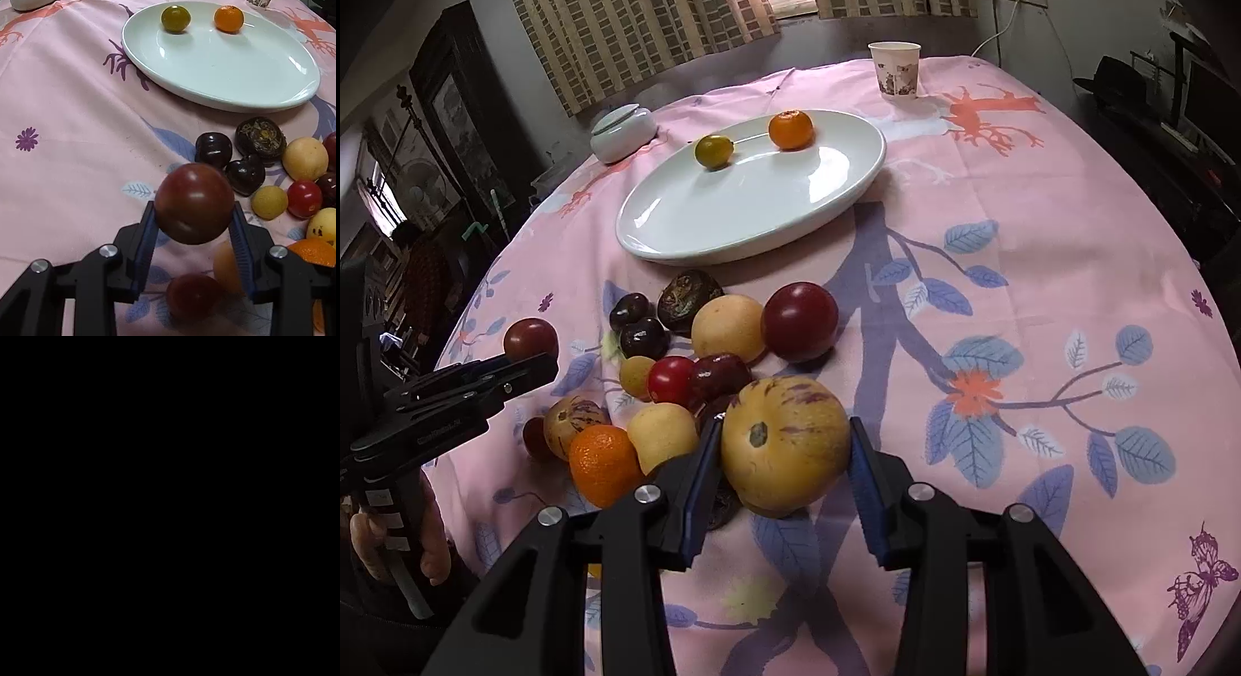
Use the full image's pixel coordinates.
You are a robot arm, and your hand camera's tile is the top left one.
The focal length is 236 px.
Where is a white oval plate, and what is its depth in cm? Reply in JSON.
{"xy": [231, 76], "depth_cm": 26.8}
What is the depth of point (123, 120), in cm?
20.3
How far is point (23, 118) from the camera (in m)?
0.191
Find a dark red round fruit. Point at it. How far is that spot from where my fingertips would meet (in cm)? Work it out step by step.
Where the fingertips would meet: at (191, 208), depth ≈ 13.1 cm
Dark red round fruit: at (194, 203), depth ≈ 10.1 cm
Ahead = object depth - fingertip depth = 10.1 - 13.1 = -3.0 cm
Right of the fingertips ≈ 0.1 cm
Down from the fingertips ≈ -1.0 cm
Distance = √(ahead² + right² + down²) = √((-3.0)² + 0.1² + (-1.0)²) = 3.2 cm
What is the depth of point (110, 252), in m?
0.074
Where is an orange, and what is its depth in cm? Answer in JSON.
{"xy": [228, 17], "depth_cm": 31.4}
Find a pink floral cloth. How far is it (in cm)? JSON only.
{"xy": [39, 134], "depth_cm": 18.5}
